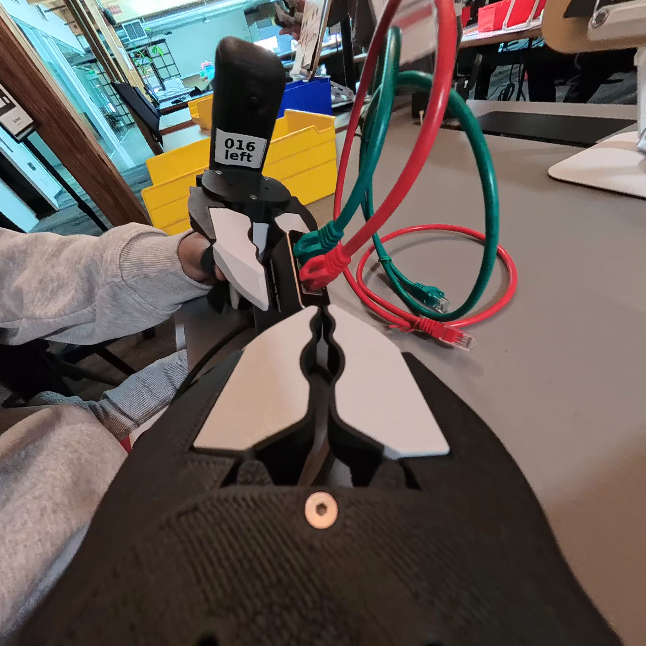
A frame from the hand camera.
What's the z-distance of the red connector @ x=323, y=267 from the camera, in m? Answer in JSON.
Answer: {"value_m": 0.141}
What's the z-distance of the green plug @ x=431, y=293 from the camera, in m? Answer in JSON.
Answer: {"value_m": 0.236}
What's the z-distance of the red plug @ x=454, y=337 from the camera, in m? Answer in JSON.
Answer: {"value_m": 0.197}
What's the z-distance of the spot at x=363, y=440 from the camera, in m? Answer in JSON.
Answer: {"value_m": 0.068}
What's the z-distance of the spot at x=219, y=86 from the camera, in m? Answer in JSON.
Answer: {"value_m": 0.180}
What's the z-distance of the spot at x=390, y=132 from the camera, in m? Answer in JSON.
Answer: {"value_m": 0.630}
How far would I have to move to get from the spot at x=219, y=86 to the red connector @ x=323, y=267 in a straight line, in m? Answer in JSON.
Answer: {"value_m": 0.151}
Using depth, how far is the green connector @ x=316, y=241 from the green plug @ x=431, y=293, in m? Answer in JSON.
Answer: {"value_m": 0.132}
